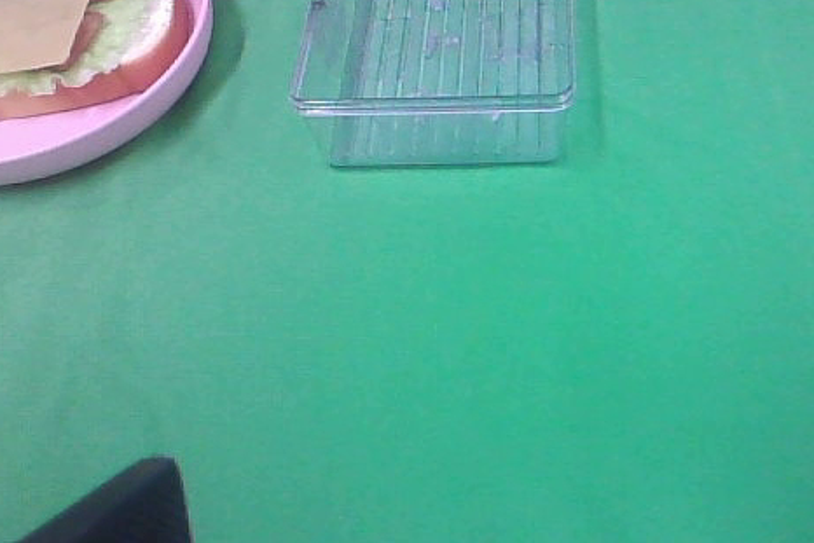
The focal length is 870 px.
The pink plate at (x=35, y=147), left or right of the fingertips, and how much? Measure in centimetres. Number only. Use signs: + is right.
-23.4

How far forward of the tool tip is the pink plate at (x=35, y=147), along the tool axis? Measure in centimetres. Number only.
34.9

